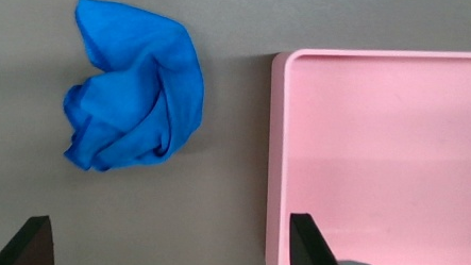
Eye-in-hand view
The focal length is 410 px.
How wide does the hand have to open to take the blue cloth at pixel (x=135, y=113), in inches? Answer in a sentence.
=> To fit around the blue cloth at pixel (x=135, y=113), the fingers should spread 4.3 inches.
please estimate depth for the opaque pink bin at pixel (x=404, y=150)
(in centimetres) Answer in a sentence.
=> The camera is separated from the opaque pink bin at pixel (x=404, y=150) by 40.2 centimetres.
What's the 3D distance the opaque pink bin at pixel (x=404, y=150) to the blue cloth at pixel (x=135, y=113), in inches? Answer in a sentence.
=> A straight line from the opaque pink bin at pixel (x=404, y=150) to the blue cloth at pixel (x=135, y=113) would be 10.4 inches long.
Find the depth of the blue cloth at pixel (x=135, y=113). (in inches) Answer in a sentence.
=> From the lens, the blue cloth at pixel (x=135, y=113) is about 14.3 inches away.
